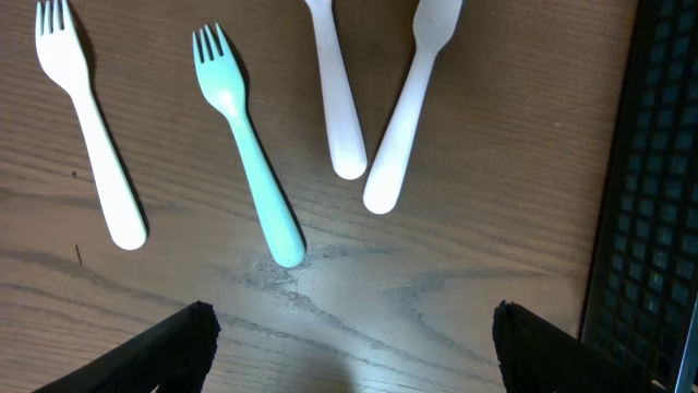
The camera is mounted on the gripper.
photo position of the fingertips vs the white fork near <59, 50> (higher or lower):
lower
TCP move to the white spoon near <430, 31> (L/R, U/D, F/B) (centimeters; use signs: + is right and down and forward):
4.8, -6.8, 16.4
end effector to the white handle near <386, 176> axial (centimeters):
13.8
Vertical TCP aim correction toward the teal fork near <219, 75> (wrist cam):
up
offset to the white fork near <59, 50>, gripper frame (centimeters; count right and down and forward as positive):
-17.5, -5.8, 15.6
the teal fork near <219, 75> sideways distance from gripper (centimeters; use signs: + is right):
-7.9
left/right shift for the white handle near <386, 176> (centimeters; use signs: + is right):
2.3
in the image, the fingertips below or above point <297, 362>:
above
